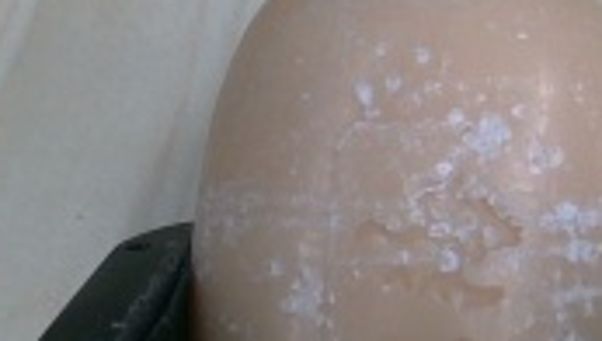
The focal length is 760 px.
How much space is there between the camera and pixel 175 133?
0.154m

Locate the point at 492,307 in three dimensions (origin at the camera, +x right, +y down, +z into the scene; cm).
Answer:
(1.9, 1.3, 7.1)

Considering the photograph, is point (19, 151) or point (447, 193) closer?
point (447, 193)

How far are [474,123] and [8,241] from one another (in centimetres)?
11.2

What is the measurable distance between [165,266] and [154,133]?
7.3 cm

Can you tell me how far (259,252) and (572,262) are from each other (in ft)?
0.104

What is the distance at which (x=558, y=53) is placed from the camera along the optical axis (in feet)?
0.257

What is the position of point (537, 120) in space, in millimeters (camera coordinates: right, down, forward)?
(24, -5, 75)

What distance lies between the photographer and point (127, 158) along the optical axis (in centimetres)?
15.4

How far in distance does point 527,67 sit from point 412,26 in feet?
0.041

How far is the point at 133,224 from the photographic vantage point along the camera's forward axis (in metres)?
0.153

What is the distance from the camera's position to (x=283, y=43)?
0.084m

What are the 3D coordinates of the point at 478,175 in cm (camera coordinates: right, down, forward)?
(1.7, 0.1, 7.3)

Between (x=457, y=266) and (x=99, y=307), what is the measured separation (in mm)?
36

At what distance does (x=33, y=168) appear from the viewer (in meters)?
0.156

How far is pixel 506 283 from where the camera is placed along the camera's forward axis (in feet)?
0.235

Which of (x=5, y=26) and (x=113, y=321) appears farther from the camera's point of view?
(x=5, y=26)

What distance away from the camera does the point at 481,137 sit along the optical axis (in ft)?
0.244

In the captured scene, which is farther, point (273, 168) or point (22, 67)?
point (22, 67)

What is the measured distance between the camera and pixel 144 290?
7.9 cm
